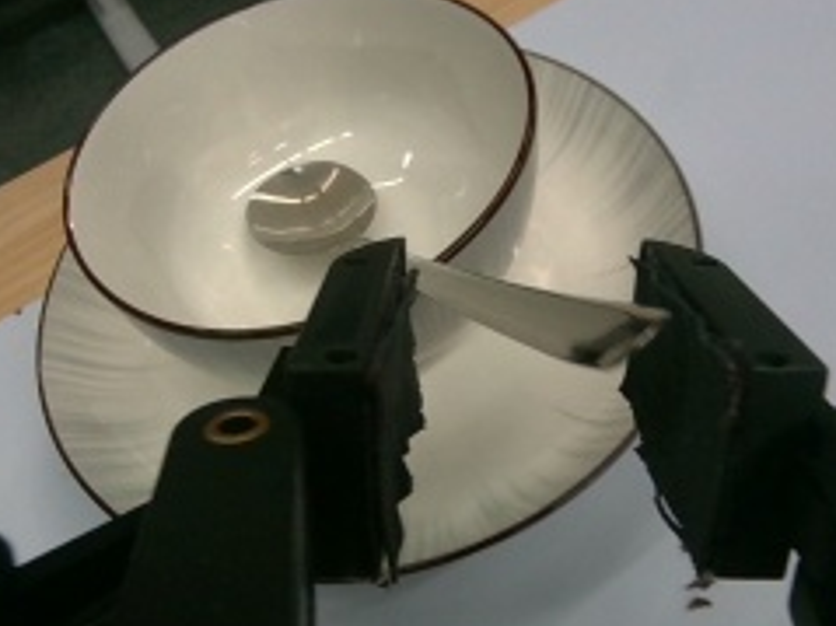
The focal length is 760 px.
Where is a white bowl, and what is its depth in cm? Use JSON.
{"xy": [365, 78], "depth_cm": 22.1}
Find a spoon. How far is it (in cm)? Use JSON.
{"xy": [309, 208], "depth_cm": 21.8}
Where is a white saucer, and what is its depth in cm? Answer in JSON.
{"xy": [526, 431], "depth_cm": 19.6}
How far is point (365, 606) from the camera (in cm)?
18.4
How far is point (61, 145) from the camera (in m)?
1.342
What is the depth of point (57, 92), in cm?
143.3
